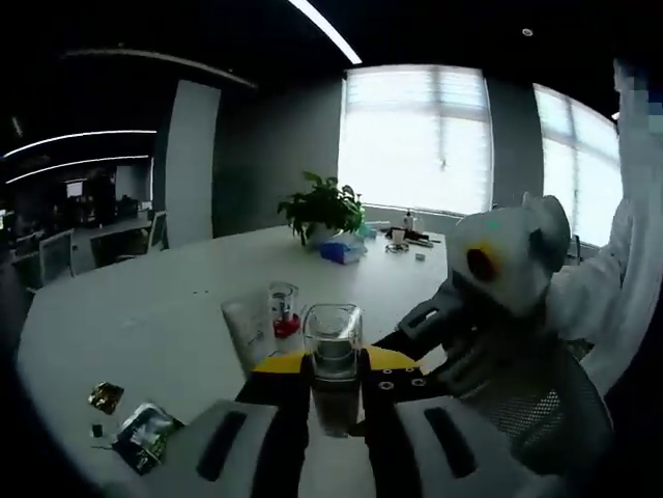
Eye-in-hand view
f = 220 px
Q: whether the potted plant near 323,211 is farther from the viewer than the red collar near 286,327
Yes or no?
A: yes
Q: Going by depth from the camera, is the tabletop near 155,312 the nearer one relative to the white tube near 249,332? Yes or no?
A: no
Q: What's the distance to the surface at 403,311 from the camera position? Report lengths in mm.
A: approximately 510 mm
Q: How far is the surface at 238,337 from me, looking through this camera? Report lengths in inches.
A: approximately 6.3 in
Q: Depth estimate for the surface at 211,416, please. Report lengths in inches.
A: approximately 1.8 in
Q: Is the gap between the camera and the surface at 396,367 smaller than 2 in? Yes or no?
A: no
